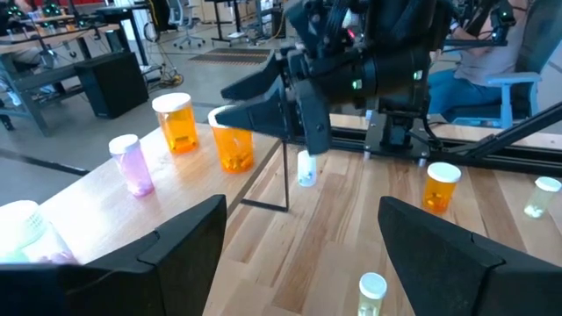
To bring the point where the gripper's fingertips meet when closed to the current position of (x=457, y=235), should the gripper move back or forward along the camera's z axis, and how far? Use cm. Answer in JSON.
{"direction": "back", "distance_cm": 3.6}

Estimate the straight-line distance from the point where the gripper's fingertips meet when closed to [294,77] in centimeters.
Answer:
16.2

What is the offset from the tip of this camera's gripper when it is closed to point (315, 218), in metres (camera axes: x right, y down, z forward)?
(0.043, 0.074, 0.351)

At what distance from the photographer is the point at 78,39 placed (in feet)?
10.894

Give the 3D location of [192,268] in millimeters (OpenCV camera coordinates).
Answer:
(-23, 28, 73)

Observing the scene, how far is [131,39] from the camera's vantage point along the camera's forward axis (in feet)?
13.208

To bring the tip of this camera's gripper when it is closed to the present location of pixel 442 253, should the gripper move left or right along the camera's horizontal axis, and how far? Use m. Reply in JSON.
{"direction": "right", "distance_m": 0.031}

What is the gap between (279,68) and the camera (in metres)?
0.280

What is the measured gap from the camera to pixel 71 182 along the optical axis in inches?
83.78

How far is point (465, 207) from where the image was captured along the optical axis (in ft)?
1.504

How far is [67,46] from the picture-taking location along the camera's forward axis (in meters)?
3.322

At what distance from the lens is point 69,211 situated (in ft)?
0.933

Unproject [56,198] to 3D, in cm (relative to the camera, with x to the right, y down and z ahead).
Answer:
(-24.3, 4.1, 30.2)

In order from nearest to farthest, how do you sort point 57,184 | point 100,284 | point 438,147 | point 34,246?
1. point 100,284
2. point 34,246
3. point 438,147
4. point 57,184

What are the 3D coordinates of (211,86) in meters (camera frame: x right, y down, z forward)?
(-0.928, -0.958, 3.681)

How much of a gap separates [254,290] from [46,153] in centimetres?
305.9

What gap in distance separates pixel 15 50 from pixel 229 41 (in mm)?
3626

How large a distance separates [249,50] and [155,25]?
1622mm

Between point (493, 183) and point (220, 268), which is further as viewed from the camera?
point (493, 183)

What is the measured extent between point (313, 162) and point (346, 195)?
82 mm

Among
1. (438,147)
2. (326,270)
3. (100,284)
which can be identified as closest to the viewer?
(100,284)

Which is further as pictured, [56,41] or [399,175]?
[56,41]

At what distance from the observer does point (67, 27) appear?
10.330 feet

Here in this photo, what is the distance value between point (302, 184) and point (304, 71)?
1.052 ft

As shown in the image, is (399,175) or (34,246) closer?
(34,246)

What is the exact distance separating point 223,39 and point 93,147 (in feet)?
12.771

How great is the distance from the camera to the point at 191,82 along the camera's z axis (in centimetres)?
386.8
